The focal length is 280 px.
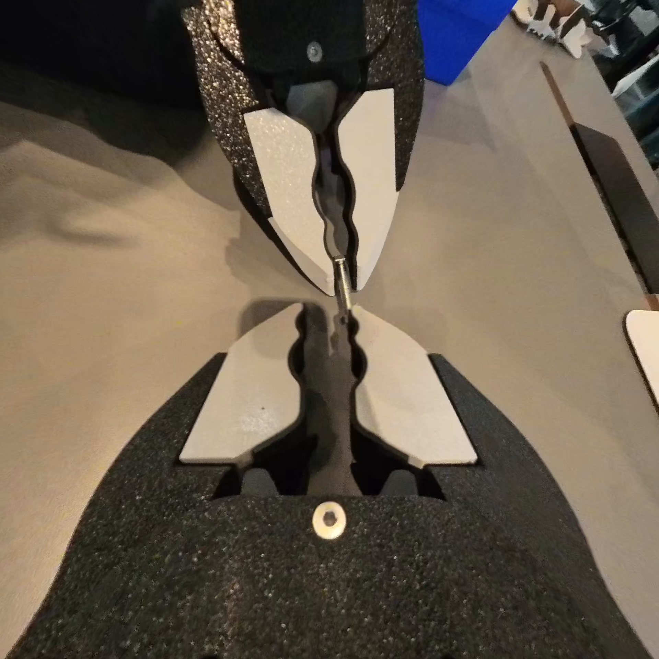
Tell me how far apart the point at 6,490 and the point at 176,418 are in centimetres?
9.1

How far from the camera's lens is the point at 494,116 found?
1.020 ft

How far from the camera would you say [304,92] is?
0.13m

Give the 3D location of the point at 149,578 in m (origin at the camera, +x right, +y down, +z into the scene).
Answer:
(-0.027, 0.038, 0.042)

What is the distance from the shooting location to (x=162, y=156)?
6.40 inches

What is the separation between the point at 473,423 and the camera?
7.0cm

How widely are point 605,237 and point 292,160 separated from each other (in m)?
0.37

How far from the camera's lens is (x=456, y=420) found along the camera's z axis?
0.233ft

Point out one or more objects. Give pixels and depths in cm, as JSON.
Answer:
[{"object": "bolt", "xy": [343, 285], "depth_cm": 15.4}, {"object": "blue box", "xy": [460, 39], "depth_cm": 25.4}]

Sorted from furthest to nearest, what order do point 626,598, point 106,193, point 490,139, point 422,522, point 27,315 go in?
point 490,139 > point 626,598 > point 106,193 > point 27,315 > point 422,522

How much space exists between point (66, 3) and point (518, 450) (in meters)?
0.24

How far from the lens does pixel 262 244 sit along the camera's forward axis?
166 mm

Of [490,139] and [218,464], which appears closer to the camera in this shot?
[218,464]

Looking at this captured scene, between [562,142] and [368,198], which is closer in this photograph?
[368,198]

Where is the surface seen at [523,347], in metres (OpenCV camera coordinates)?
(0.148, 0.013, 0.211)

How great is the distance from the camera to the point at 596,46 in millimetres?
467

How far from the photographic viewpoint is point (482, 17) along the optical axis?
0.24 metres
